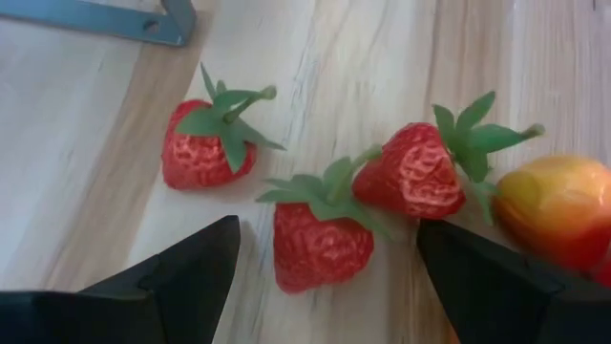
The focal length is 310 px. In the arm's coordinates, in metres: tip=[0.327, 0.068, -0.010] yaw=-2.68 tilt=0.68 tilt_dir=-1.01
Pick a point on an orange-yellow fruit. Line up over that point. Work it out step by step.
Orange-yellow fruit: at (563, 210)
Where the gripper would land: (336, 229)
Gap right in the picture ≈ 0.063 m
Gap up in the picture ≈ 0.001 m
Picture right, in the arm's axes = (cos(yaw), sin(yaw)) = (cos(-2.68), sin(-2.68)) = (-0.895, -0.445)
Picture up, in the arm's axes = (-sin(yaw), cos(yaw)) = (0.445, -0.895)
Move = gap right · picture right + gap up · picture up = 0.063 · (-0.895, -0.445) + 0.001 · (0.445, -0.895) = (-0.056, -0.029) m
Target = tip + move = (0.327, 0.068) + (-0.056, -0.029) = (0.271, 0.039) m
Distance to move = √((-0.056)² + (-0.029)²) = 0.063 m
Lined up already (within 0.02 m)? 0.063 ≥ 0.02, so no
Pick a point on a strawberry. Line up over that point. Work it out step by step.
Strawberry: at (320, 244)
Where the gripper would land: (336, 229)
Gap right in the picture ≈ -0.004 m
Gap up in the picture ≈ -0.008 m
Picture right, in the arm's axes = (cos(yaw), sin(yaw)) = (cos(-2.68), sin(-2.68)) = (-0.895, -0.445)
Picture up, in the arm's axes = (-sin(yaw), cos(yaw)) = (0.445, -0.895)
Move = gap right · picture right + gap up · picture up = -0.004 · (-0.895, -0.445) + (-0.008) · (0.445, -0.895) = (0.000, 0.009) m
Target = tip + move = (0.327, 0.068) + (0.000, 0.009) = (0.327, 0.077) m
Distance to move = √(0.000² + 0.009²) = 0.009 m
Lined up already (within 0.02 m)? 0.009 < 0.02, so yes
